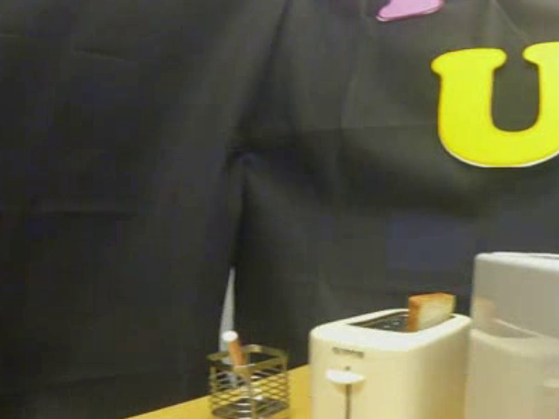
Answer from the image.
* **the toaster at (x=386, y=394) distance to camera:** 13.6 inches
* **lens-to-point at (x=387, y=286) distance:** 32.2 inches
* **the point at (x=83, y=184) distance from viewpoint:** 33.2 inches
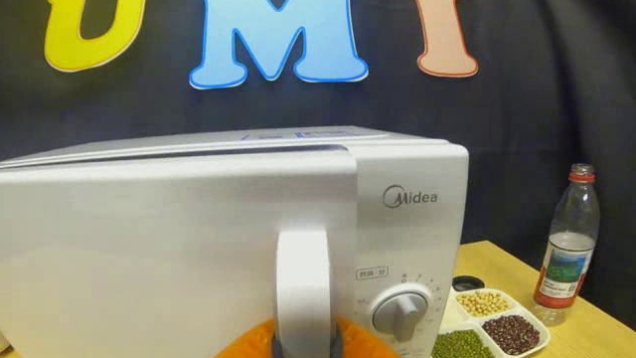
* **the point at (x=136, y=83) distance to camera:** 20.9 inches
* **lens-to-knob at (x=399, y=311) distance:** 6.7 inches
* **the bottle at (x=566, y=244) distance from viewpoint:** 10.3 inches
